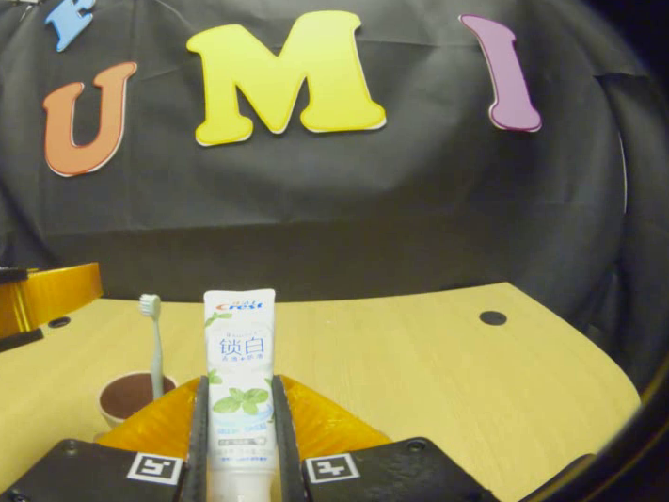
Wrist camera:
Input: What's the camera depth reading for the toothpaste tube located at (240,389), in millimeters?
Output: 113 mm
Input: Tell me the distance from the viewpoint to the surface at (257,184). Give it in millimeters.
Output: 512 mm
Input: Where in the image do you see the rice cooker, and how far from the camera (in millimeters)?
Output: I can't answer that: there isn't a rice cooker in the photo.
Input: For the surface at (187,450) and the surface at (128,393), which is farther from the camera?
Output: the surface at (128,393)
